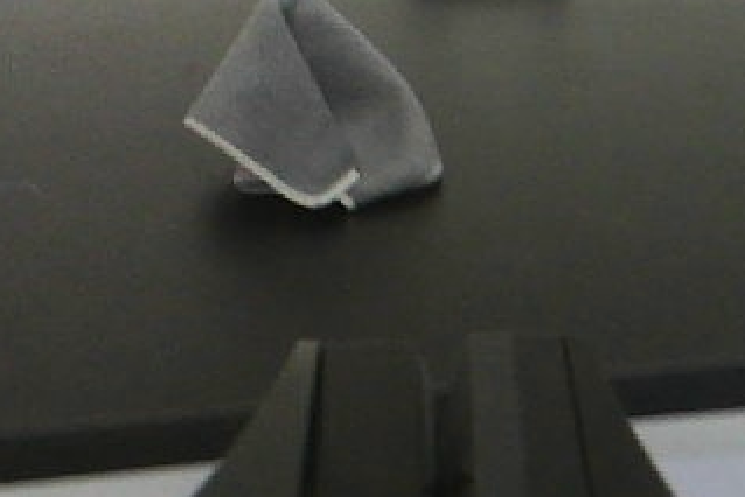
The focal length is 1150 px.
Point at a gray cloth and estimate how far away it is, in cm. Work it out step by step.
Pixel: (318, 124)
Opposite edges: (234, 44), (384, 195)
Span in pixels = sqrt((384 - 234)**2 + (195 - 44)**2) = 213 px
Actual span ~ 12.0 cm
Depth = focal length * actual span / span in pixels = 1150 * 12.0 / 213 = 64.8 cm
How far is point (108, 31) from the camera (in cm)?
93.8
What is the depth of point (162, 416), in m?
0.445
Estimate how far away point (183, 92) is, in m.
0.794
